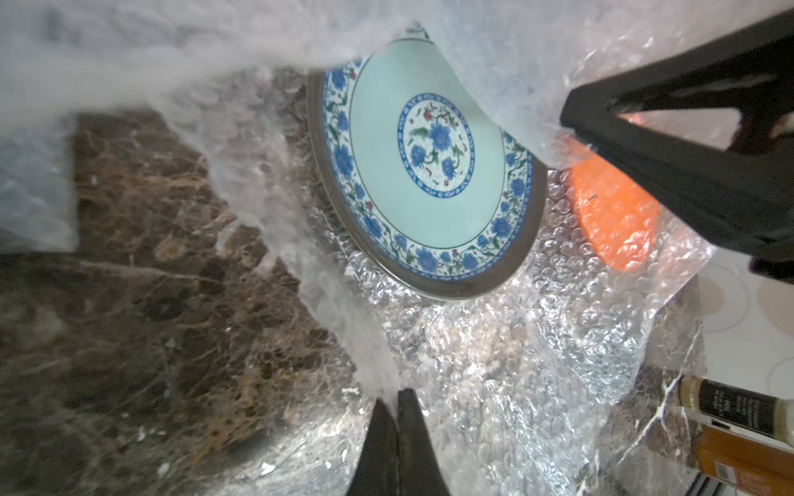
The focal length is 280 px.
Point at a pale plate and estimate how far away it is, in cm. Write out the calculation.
Pixel: (436, 187)
Edge pixels: (329, 70), (512, 273)
Span in pixels = sqrt((512 - 329)**2 + (273 - 70)**2) = 273 px
Real span ~ 13.5 cm
Distance = focal length * real span / span in pixels = 280 * 13.5 / 273 = 13.8 cm
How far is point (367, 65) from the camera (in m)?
0.128
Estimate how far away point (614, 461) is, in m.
0.241
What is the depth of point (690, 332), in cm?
35.2
